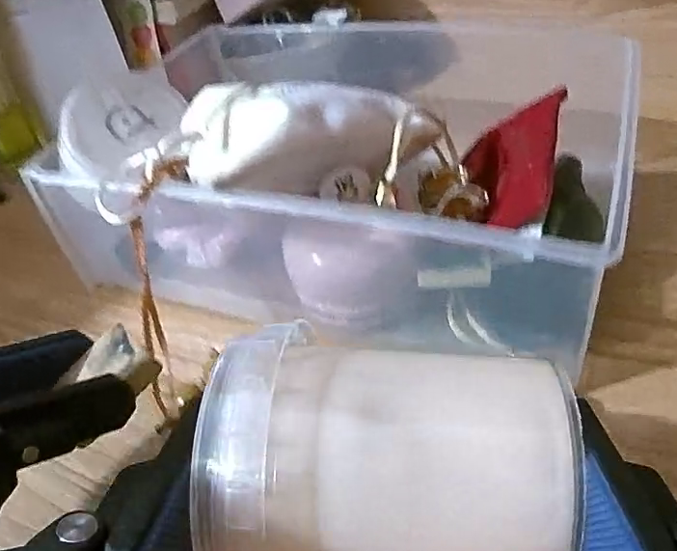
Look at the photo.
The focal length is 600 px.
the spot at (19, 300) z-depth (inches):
12.4
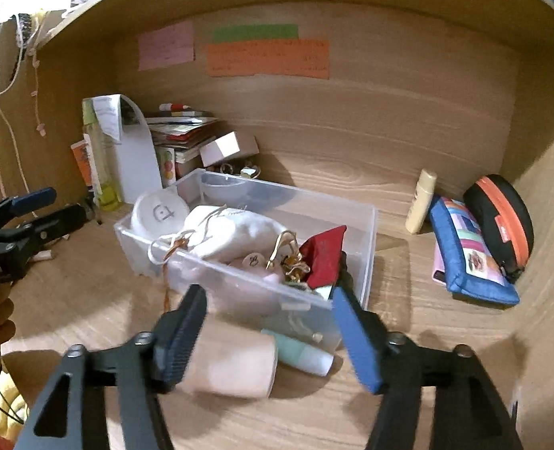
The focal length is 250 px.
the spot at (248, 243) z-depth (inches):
8.6
